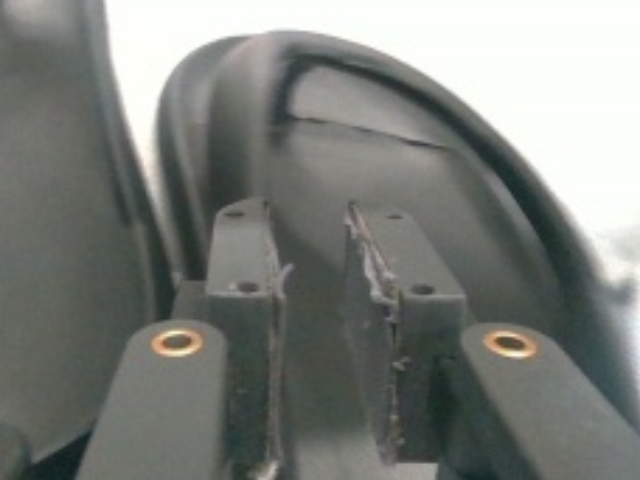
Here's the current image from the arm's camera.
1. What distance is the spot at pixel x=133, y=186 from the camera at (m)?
Around 0.174 meters.
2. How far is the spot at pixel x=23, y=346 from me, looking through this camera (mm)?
Looks like 140 millimeters.
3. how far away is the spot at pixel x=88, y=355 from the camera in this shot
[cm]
About 14.1 centimeters from the camera.
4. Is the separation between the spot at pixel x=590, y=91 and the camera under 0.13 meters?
no
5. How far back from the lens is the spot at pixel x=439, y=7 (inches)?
13.5 inches.
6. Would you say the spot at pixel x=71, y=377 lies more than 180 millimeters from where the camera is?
no
